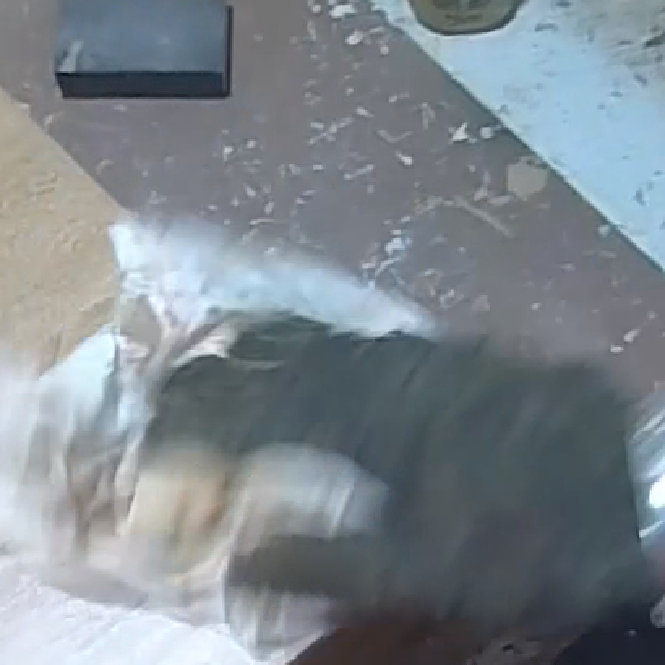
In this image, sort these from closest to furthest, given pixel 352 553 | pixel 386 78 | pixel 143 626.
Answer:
pixel 352 553
pixel 143 626
pixel 386 78

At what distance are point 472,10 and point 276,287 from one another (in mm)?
341

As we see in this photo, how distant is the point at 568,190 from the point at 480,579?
1.182 feet

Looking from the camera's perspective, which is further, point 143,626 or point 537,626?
point 537,626

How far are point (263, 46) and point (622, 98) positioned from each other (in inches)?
8.92

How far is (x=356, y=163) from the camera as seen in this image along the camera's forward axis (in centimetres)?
58.0

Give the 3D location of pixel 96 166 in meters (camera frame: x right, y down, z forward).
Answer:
(-0.137, -0.096, 0.577)

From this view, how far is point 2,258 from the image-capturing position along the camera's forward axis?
367 mm

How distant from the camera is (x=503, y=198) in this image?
0.565 m

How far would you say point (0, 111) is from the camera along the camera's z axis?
39.8cm

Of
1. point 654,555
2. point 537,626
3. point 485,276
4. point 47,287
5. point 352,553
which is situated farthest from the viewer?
point 485,276

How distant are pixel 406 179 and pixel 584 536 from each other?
358 millimetres

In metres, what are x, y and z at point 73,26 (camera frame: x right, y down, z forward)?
(-0.154, -0.181, 0.597)

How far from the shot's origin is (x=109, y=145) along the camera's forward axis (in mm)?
585

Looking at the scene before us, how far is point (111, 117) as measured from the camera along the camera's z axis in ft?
1.950

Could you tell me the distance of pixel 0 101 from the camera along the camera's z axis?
0.401 metres

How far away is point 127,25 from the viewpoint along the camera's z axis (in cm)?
60.0

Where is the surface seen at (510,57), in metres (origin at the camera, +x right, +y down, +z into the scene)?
(0.114, -0.175, 0.638)

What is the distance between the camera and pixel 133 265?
1.147 ft

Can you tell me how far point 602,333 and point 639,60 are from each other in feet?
0.704

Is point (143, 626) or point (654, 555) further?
point (143, 626)

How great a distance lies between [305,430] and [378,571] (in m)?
0.044

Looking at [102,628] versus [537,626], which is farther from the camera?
[537,626]
